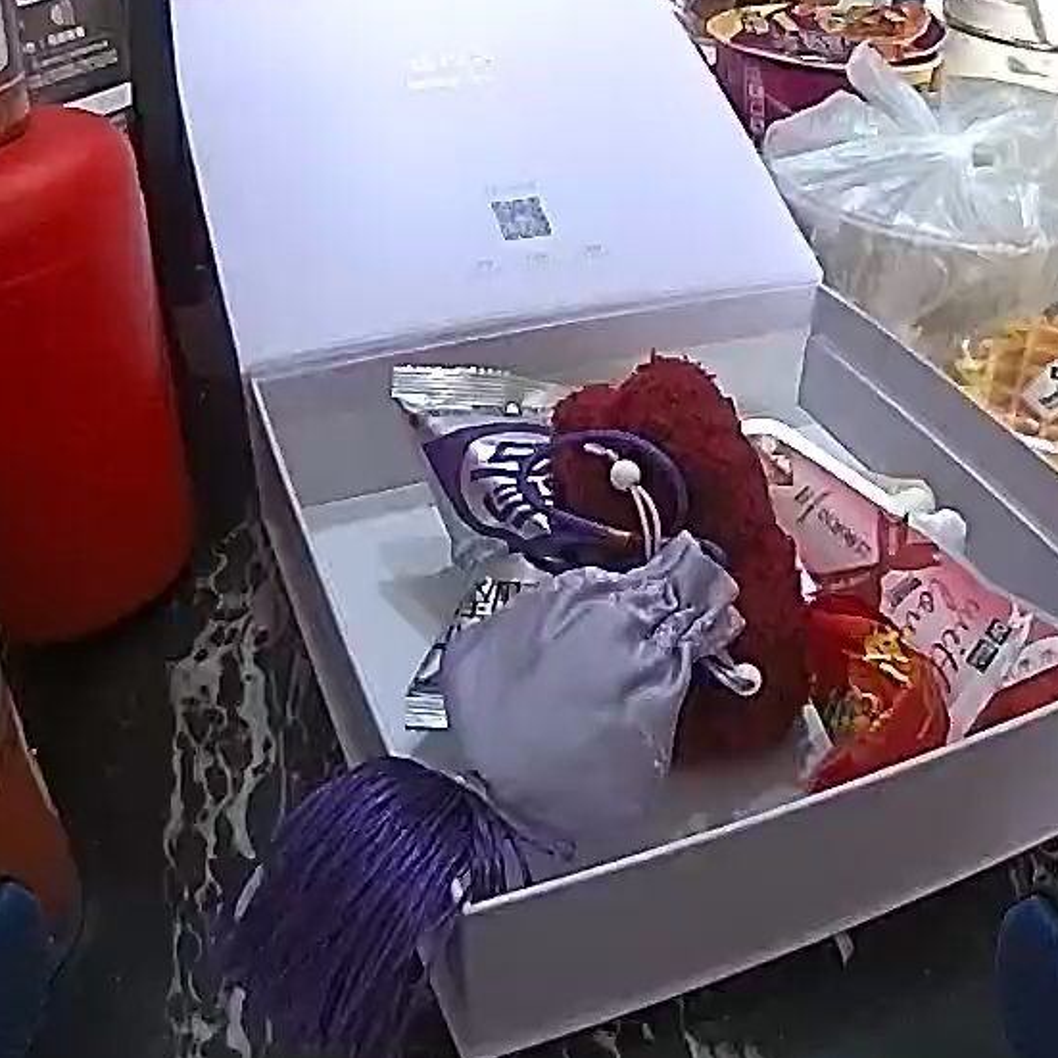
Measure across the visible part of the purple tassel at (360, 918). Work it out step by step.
Real span ≈ 3.7 cm
Opposite edges: (268, 860), (431, 963)
Apparent span = sqrt((431 - 268)^2 + (963 - 860)^2) = 193 px
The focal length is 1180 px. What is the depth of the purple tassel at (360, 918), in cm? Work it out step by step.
Depth = focal length * real span / apparent span = 1180 * 3.7 / 193 = 22.6 cm
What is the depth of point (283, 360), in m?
0.381
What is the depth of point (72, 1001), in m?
0.258
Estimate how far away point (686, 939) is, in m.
0.251
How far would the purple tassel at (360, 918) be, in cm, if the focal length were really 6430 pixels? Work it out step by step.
Depth = focal length * real span / apparent span = 6430 * 3.7 / 193 = 123.3 cm
